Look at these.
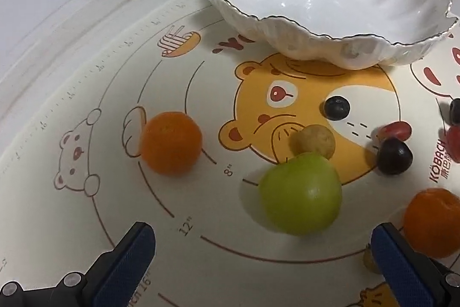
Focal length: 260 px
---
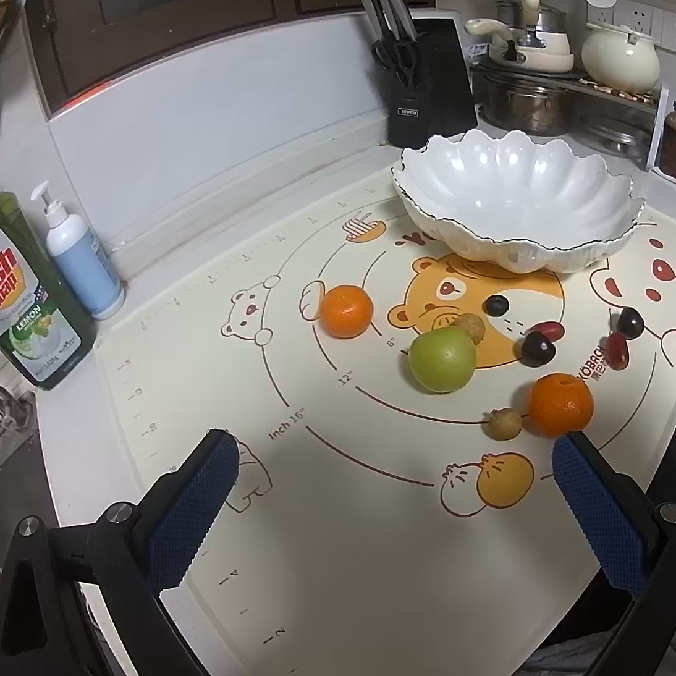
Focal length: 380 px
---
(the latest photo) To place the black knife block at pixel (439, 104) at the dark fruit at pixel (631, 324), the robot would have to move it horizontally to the right in the image.
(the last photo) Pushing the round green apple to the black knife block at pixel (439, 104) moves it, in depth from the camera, farther
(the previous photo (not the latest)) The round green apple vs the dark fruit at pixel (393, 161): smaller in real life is the dark fruit.
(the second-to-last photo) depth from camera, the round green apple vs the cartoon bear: closer
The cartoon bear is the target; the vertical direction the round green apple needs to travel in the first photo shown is up.
